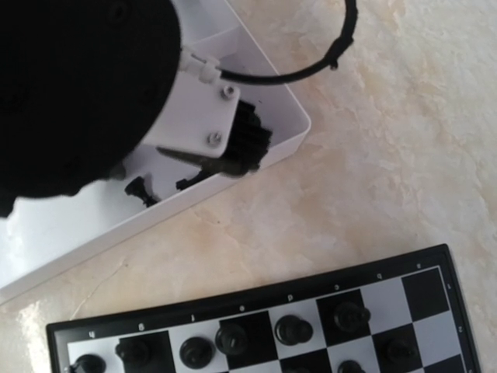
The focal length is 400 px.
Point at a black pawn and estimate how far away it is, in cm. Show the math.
Position in the image: (351, 318)
Edges: (345, 332), (356, 304)
Size in the image = sqrt((356 - 345)^2 + (332 - 304)^2) = 30 px
Actual size ≈ 1.9 cm
Depth = focal length * actual size / size in the image = 400 * 1.9 / 30 = 25.3 cm
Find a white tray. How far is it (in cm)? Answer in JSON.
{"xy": [50, 235], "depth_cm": 25.9}
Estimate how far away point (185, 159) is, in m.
0.190
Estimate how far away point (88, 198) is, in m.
0.270
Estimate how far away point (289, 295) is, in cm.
24.7
